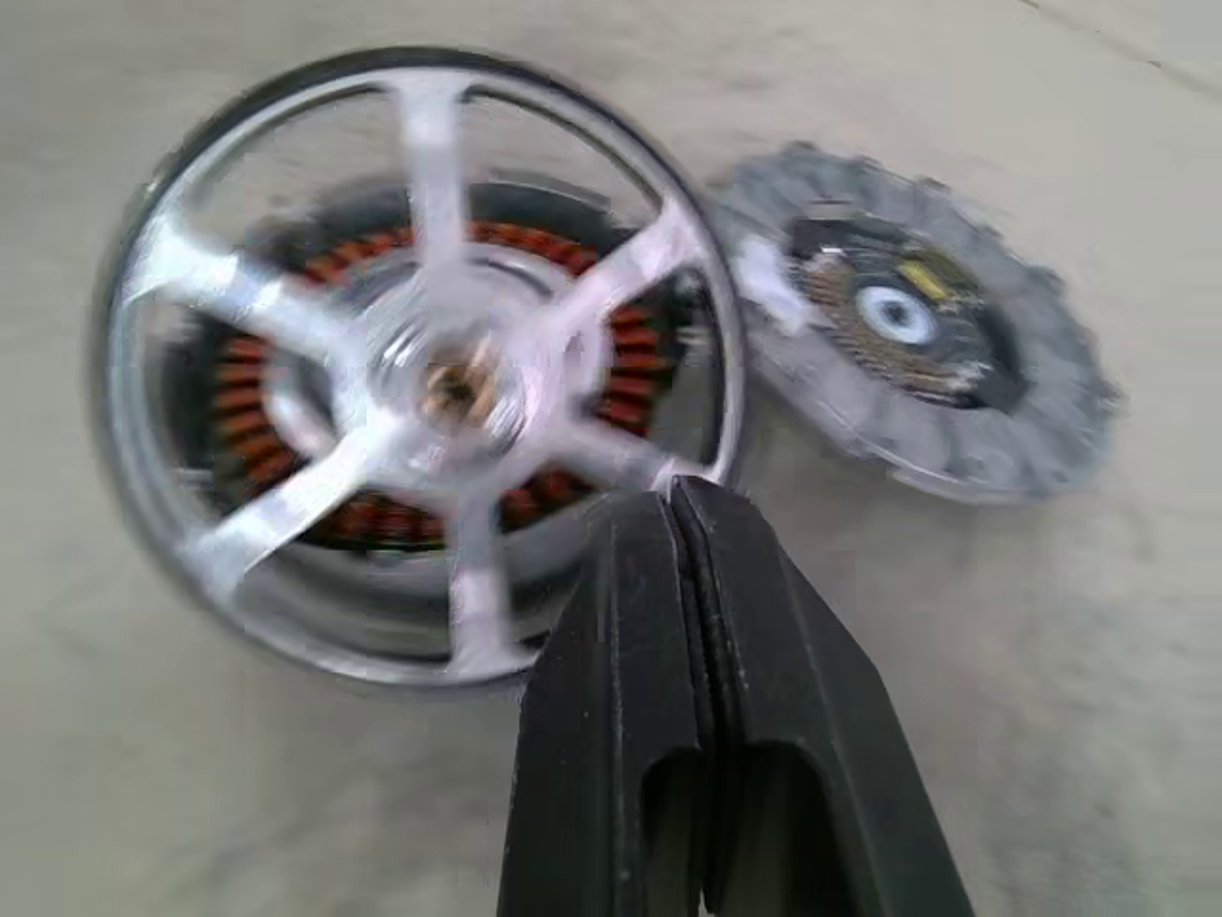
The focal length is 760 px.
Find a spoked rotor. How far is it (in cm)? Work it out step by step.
Location: (375, 405)
Opposite edges: (174, 571), (645, 140)
Size in pixels = sqrt((645 - 174)^2 + (571 - 140)^2) = 638 px
Real size ≈ 9.2 cm
Depth = focal length * real size / size in pixels = 760 * 9.2 / 638 = 11.0 cm
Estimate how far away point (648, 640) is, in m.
0.065
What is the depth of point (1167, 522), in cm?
13.9
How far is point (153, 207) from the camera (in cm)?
10.1
